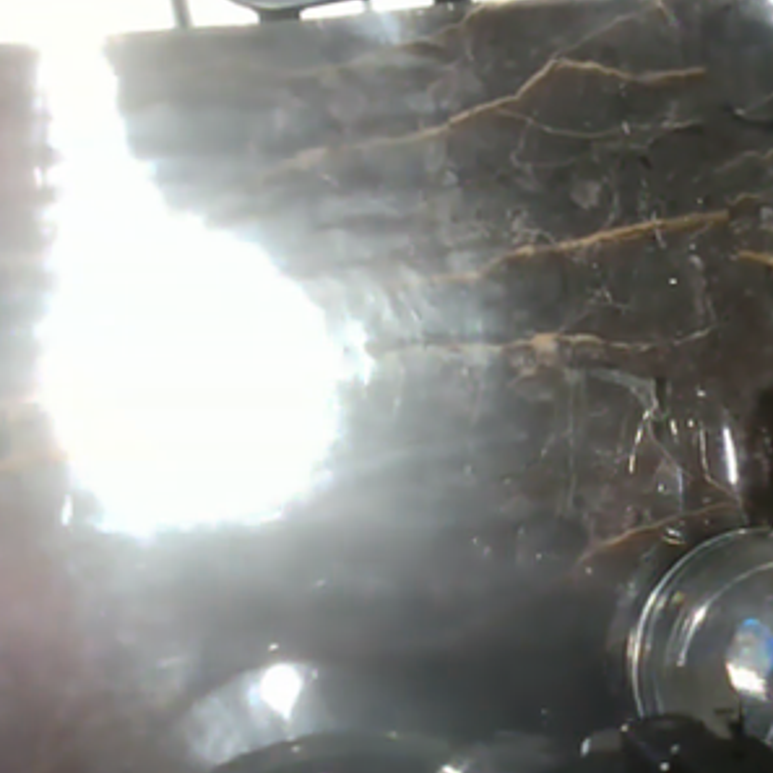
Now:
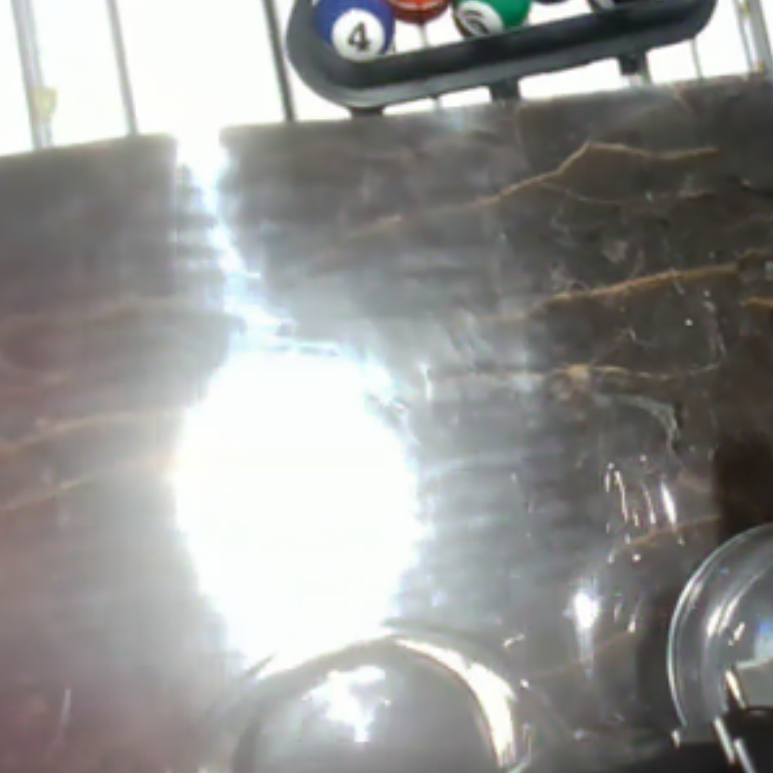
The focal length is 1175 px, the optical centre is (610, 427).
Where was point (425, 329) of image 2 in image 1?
[360, 291]
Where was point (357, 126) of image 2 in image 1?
[268, 34]
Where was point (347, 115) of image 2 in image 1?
[255, 20]
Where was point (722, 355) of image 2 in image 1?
[710, 320]
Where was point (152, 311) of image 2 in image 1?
[15, 271]
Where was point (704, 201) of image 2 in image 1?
[690, 134]
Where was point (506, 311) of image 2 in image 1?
[457, 268]
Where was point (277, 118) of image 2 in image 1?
[167, 23]
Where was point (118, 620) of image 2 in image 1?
out of view
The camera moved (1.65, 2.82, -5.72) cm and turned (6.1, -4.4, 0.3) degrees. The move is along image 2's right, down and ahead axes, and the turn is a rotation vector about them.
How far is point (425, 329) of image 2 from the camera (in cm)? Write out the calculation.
In image 1: (360, 291)
Lens distortion: small
Corrected for the turn = (360, 291) rotated by (-6.1, 4.4, -0.3) degrees = (454, 419)
Parallax in y = 419 − 329 = 90 px
Pixels from centre = 419 − 427 = -8 px
Depth = (focal length × move down − pixels from centre × move ahead) ÷ parallax = (1175 × 2.82 − (-8) × (-5.72)) ÷ 90 = (3313.5 − 45.76) ÷ 90 = 3267.74 ÷ 90 = 36.3 cm
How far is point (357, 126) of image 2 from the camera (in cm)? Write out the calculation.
In image 1: (268, 34)
Lens distortion: small
Corrected for the turn = (268, 34) rotated by (-6.1, 4.4, -0.3) degrees = (371, 176)
Parallax in y = 176 − 126 = 50 px
Pixels from centre = 176 − 427 = -251 px
Depth = (focal length × move down − pixels from centre × move ahead) ÷ parallax = (1175 × 2.82 − (-251) × (-5.72)) ÷ 50 = (3313.5 − 1435.72) ÷ 50 = 1877.78 ÷ 50 = 37.6 cm
